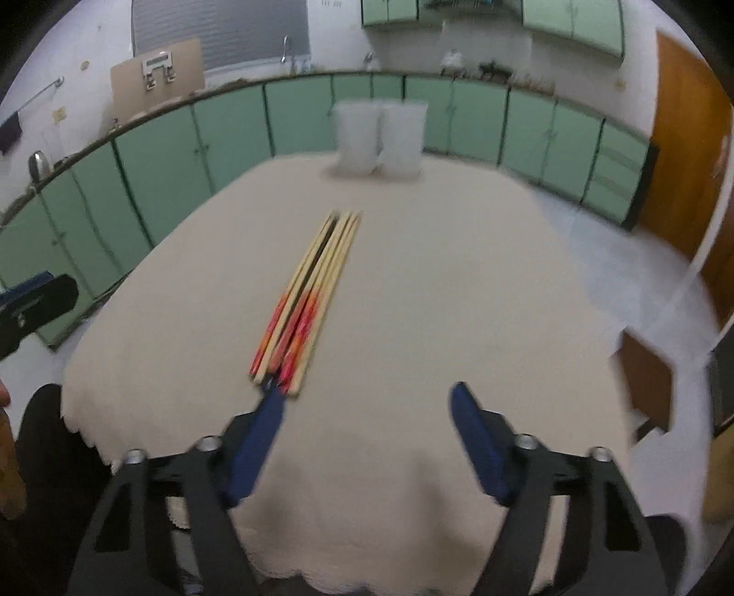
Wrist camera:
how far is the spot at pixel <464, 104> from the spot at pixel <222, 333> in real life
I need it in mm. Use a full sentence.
The actual distance between the spot at pixel <222, 333> and the spot at pixel <464, 104> is close to 2390 millimetres.

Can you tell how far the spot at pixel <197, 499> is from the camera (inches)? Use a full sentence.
The estimated depth of the spot at pixel <197, 499> from the camera is 2 inches.

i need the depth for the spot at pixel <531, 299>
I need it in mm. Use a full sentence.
The spot at pixel <531, 299> lies at roughly 233 millimetres from the camera.

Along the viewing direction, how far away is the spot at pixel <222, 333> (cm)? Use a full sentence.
From the viewpoint of this photo, the spot at pixel <222, 333> is 22 centimetres away.

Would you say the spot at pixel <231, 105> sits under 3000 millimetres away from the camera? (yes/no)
yes

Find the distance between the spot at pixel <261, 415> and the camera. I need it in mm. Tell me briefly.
The spot at pixel <261, 415> sits 88 millimetres from the camera.

